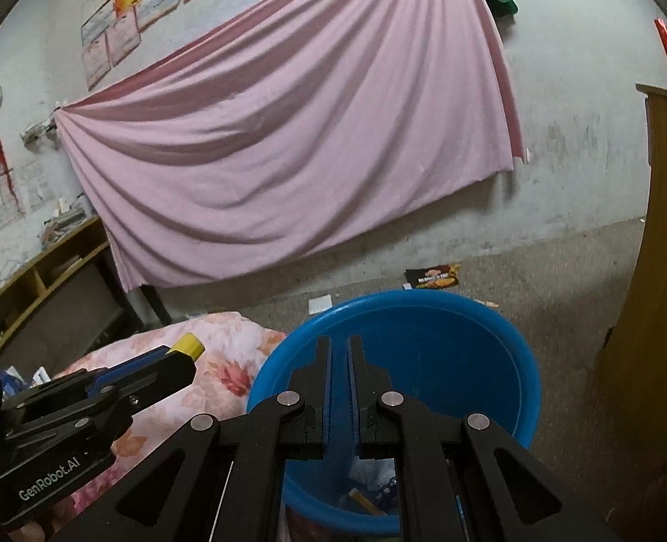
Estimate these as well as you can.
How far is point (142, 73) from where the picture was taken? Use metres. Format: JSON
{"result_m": 0.696}
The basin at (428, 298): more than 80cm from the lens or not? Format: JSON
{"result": false}
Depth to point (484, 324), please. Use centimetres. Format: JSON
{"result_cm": 26.1}
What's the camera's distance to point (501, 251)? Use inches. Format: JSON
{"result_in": 42.9}
